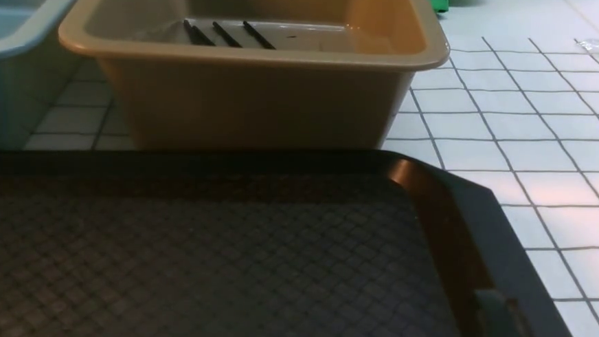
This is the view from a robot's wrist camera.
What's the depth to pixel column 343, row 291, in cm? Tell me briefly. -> About 32.3 cm.
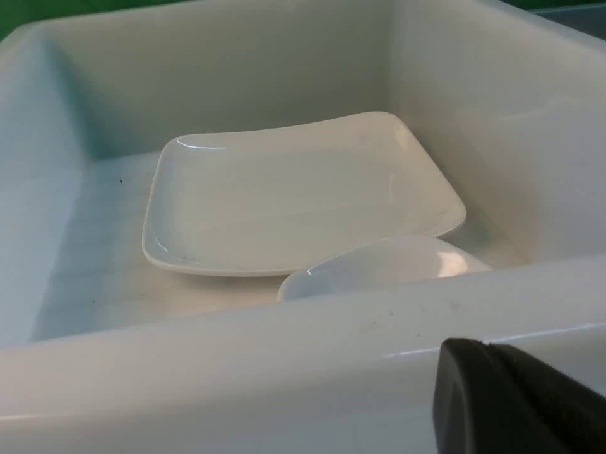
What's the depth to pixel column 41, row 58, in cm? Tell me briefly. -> About 49.9 cm.
